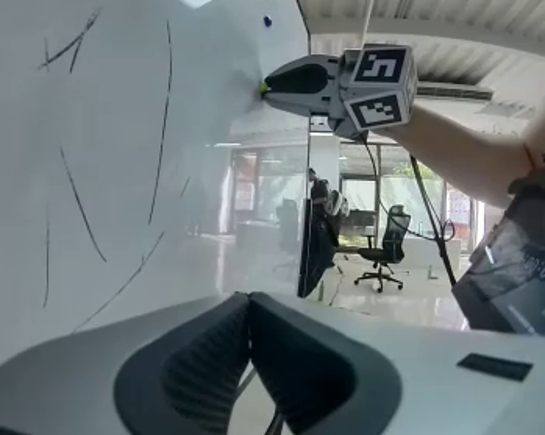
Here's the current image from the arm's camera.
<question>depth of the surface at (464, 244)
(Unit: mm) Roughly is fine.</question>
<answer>4242 mm</answer>
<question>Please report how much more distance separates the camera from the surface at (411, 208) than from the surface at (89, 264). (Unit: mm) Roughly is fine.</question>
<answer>4456 mm</answer>
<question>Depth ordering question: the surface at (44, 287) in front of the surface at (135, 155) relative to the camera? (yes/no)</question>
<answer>yes</answer>
